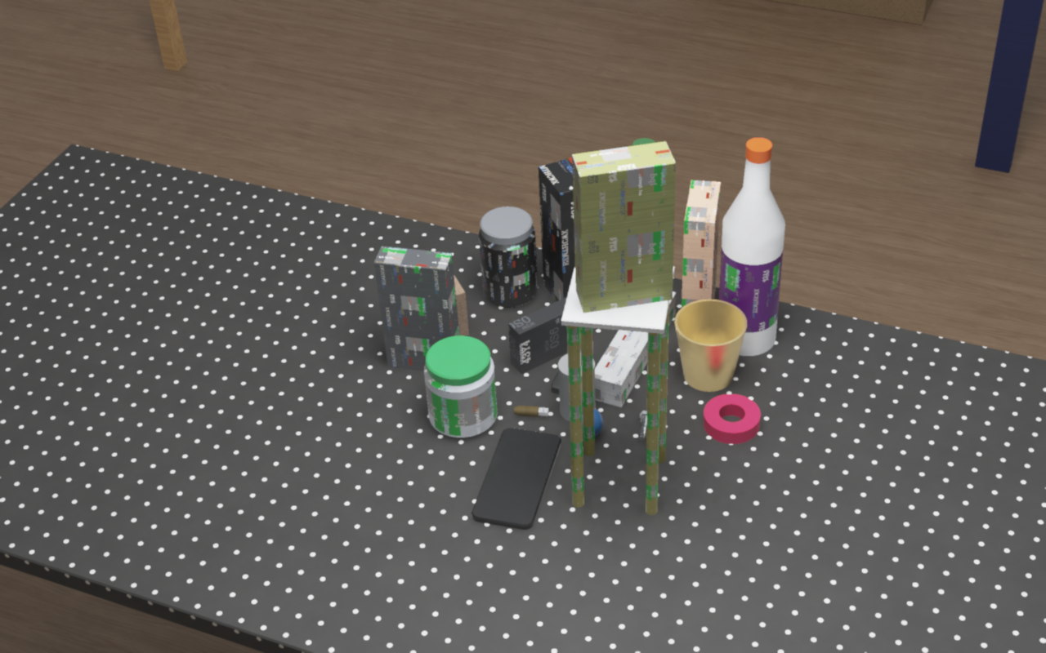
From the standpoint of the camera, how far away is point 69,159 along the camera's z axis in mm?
2415

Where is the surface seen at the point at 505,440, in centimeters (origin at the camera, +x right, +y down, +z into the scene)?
(-2.1, 13.9, 189.2)

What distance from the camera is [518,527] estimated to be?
70.43 inches

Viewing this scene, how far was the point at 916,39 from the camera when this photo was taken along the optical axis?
13.235 ft

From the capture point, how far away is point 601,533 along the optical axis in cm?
178.2

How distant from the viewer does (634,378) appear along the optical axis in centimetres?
196.1

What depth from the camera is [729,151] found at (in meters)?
3.684

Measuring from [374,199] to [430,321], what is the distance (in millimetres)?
1692

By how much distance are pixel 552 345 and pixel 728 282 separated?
0.240 m

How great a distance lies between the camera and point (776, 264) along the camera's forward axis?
75.53 inches

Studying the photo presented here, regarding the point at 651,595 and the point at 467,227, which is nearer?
the point at 651,595

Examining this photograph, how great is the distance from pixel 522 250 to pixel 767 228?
335 millimetres

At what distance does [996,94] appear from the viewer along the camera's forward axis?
3452 mm

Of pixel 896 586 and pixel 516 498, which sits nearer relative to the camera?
pixel 896 586

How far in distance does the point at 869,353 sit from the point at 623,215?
22.72 inches

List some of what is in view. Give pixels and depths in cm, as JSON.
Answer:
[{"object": "plug", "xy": [530, 410], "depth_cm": 192.6}, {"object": "jar", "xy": [508, 257], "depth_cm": 203.2}]

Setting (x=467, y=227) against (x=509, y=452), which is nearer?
(x=509, y=452)

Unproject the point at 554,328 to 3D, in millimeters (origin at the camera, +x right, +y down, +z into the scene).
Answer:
(40, 3, 1980)
